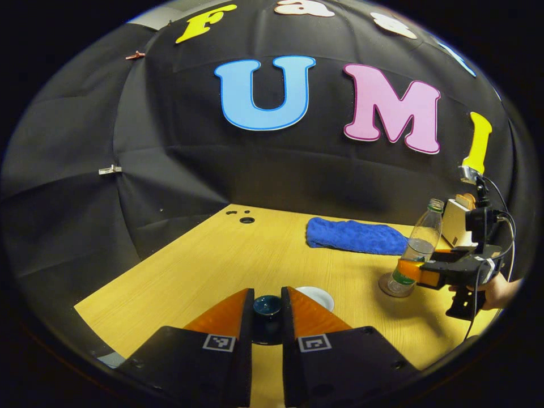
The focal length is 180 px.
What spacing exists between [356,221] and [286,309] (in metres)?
0.56

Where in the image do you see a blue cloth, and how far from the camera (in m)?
(354, 234), 0.507 m

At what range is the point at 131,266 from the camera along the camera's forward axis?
0.60 m

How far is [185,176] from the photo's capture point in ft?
2.27

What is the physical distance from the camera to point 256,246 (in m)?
0.49

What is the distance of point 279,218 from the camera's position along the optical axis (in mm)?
673

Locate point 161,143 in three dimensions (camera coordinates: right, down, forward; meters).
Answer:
(-0.459, -0.294, 0.617)

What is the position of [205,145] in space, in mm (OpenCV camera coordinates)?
(-243, -250, 611)

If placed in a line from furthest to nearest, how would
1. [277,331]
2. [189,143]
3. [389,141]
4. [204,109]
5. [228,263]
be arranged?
[189,143] > [204,109] > [389,141] > [228,263] > [277,331]

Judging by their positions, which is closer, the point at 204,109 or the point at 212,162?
the point at 204,109

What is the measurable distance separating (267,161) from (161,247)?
64.3 centimetres

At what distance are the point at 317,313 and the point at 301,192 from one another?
560 mm

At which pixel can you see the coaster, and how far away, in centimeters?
(387, 286), 30.3 centimeters

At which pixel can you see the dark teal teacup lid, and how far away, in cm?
[267,307], 11.4 cm

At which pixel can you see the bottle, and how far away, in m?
[415,249], 0.245 m

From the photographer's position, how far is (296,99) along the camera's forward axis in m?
0.46

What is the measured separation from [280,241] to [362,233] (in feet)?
0.85

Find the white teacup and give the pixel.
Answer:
[319,294]

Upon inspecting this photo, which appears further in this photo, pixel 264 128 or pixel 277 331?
pixel 264 128

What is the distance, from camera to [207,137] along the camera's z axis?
59.1cm

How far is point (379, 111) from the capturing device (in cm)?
40.6

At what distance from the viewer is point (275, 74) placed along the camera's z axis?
42.4 centimetres

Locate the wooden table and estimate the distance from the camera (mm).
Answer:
(218, 255), 441 mm
